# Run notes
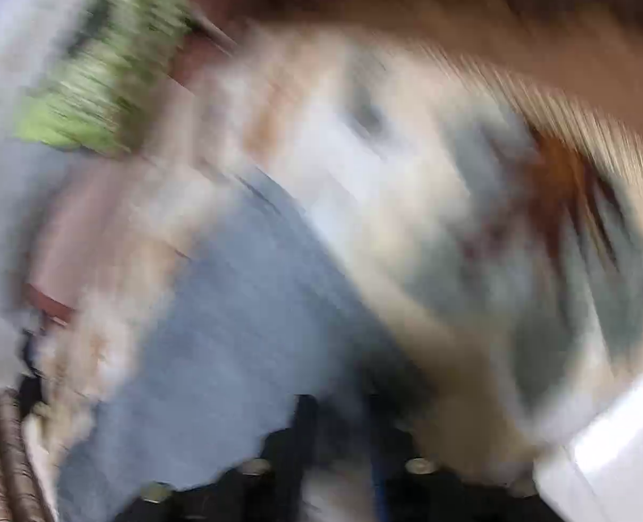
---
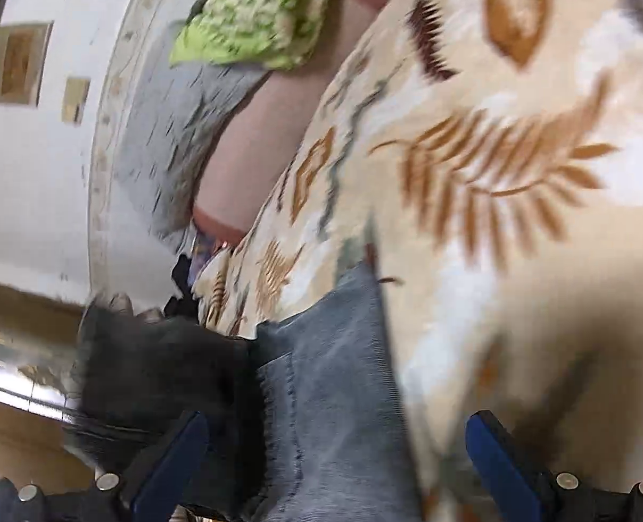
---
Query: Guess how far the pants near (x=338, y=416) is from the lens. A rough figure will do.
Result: 21 centimeters.
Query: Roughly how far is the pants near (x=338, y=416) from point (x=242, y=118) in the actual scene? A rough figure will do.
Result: 64 centimeters.
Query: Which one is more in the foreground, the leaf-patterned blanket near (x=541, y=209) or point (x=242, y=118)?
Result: The leaf-patterned blanket near (x=541, y=209).
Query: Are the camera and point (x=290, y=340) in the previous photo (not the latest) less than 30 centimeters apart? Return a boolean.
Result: True
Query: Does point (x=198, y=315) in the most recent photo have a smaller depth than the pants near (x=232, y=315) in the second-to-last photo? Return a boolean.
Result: False
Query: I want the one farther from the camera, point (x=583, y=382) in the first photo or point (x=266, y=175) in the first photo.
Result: Point (x=266, y=175) in the first photo.
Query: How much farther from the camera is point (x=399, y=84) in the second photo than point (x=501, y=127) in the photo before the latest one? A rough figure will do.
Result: 19 centimeters.
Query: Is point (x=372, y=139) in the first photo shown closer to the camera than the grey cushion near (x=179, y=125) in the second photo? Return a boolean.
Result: True
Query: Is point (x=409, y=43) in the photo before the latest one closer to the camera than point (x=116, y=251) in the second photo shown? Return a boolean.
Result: True
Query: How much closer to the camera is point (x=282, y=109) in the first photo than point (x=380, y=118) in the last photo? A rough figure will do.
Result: 6 centimeters.
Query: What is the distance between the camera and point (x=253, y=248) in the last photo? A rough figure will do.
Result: 65 centimeters.
